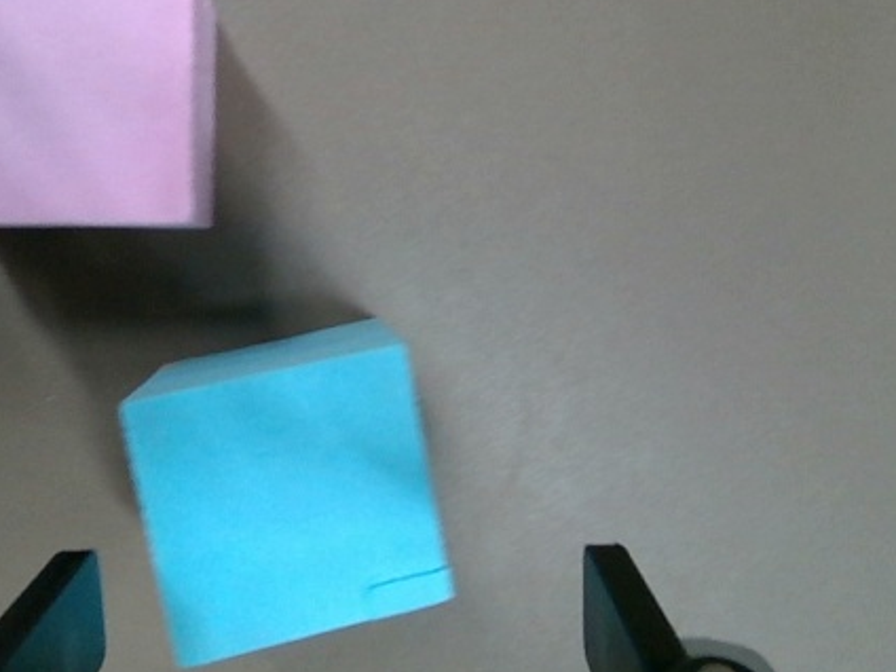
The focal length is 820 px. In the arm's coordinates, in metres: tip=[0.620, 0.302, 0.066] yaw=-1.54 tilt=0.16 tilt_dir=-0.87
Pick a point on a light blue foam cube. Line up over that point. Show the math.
Light blue foam cube: at (282, 512)
Spot straight below the gripper: (339, 535)
Gap right in the image ≈ -0.012 m
Gap up in the image ≈ 0.005 m
Image right, in the arm's axes = (cos(yaw), sin(yaw)) = (cos(-1.54), sin(-1.54)) = (0.031, -1.000)
Image up, in the arm's axes = (-sin(yaw), cos(yaw)) = (1.000, 0.031)
Move = gap right · image right + gap up · image up = -0.012 · (0.031, -1.000) + 0.005 · (1.000, 0.031) = (0.005, 0.012) m
Target = tip + move = (0.620, 0.302) + (0.005, 0.012) = (0.625, 0.314) m
Distance to move = √(0.005² + 0.012²) = 0.013 m
Lined up to begin with (within 0.02 m)? 0.013 < 0.02, so yes
